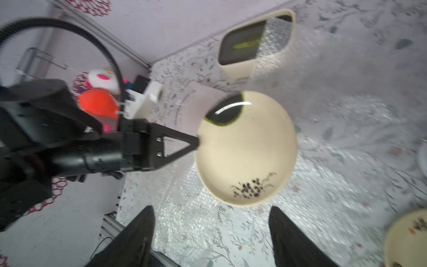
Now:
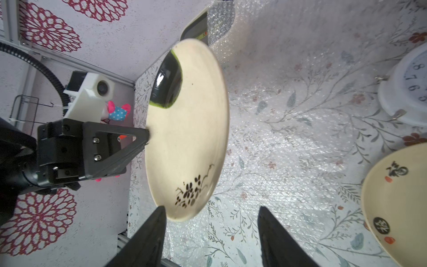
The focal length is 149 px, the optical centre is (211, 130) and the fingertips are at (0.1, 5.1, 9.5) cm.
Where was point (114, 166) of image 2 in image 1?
[167, 163]
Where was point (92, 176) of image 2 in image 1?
[155, 168]
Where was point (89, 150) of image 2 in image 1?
[154, 147]
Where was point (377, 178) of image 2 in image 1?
[402, 229]
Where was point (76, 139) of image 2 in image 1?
[145, 136]
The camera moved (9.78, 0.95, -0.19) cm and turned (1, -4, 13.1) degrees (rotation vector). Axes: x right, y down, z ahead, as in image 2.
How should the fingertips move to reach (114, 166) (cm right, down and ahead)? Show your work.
In image 1: (167, 163)
Lens distortion: small
Corrected for the turn = (167, 163) rotated by (-1, 4, -13.1) degrees = (187, 173)
Parallax in x = 187 - 114 = 73 px
Pixels from centre = 187 - 211 = -24 px
Depth = (focal length * move right - pixels from centre * move ahead) / parallax = (149 * 9.78 - (-24) * (-0.19)) / 73 = (1457.22 - 4.56) / 73 = 1452.66 / 73 = 19.9 cm
Right of the camera ~ -13.0 cm
Down from the camera ~ 4.4 cm
Offset = (right, down, depth) - fingertips = (-13.0, 4.4, 19.9) - (0.1, 5.1, 9.5) = (-13.1, -0.7, 10.4) cm
Would closing now pinch that exact spot? no
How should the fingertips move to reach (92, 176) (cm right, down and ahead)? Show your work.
In image 1: (155, 168)
Lens distortion: small
Corrected for the turn = (155, 168) rotated by (-1, 4, -13.1) degrees = (176, 180)
Parallax in x = 176 - 92 = 84 px
Pixels from centre = 176 - 211 = -35 px
Depth = (focal length * move right - pixels from centre * move ahead) / parallax = (149 * 9.78 - (-35) * (-0.19)) / 84 = (1457.22 - 6.65) / 84 = 1450.57 / 84 = 17.3 cm
Right of the camera ~ -13.9 cm
Down from the camera ~ 4.9 cm
Offset = (right, down, depth) - fingertips = (-13.9, 4.9, 17.3) - (0.1, 5.1, 9.5) = (-14.0, -0.2, 7.8) cm
Would closing now pinch that exact spot? no
